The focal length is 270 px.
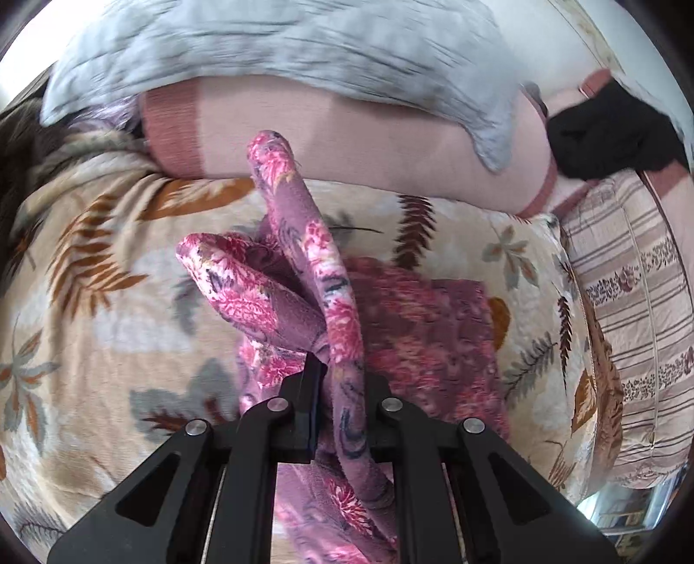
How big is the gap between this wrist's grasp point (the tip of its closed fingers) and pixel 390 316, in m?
0.13

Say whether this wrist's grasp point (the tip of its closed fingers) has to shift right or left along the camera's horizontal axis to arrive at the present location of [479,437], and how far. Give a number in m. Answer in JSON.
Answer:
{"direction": "right", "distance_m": 0.041}

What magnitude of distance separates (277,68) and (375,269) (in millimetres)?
219

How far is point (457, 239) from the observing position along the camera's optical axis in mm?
361

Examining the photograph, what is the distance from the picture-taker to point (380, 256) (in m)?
0.30

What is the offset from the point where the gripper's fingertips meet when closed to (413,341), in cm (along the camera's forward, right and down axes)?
(11.8, 7.7, 2.2)

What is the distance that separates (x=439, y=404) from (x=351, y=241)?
0.659 feet

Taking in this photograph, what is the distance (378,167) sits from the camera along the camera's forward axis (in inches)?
13.55

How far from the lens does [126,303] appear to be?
0.20m

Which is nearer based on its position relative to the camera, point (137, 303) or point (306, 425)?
point (306, 425)

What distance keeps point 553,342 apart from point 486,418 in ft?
0.77

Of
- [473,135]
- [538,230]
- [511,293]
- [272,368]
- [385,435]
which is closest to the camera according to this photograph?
[385,435]

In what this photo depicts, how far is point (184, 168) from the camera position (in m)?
0.29

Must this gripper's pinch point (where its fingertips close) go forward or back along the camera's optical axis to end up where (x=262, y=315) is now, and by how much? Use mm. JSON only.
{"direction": "back", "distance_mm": 27}

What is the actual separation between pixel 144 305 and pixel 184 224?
3.95 inches

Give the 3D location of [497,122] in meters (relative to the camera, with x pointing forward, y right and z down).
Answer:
(0.241, 0.201, -0.198)

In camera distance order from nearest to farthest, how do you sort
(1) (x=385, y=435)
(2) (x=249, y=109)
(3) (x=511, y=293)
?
(1) (x=385, y=435)
(2) (x=249, y=109)
(3) (x=511, y=293)

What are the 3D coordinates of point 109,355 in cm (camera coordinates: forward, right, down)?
(17.7, -21.0, 6.8)

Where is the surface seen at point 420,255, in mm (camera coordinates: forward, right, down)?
(323, 108, -34)

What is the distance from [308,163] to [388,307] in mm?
212

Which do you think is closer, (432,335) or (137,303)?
(137,303)

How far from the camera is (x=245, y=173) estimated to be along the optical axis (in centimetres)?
31.8

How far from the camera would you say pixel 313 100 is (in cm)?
24.9

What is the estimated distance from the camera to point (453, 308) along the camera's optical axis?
0.28m

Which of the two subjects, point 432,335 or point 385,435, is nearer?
point 385,435

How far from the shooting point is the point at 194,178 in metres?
0.31

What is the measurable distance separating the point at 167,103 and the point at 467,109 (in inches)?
13.78
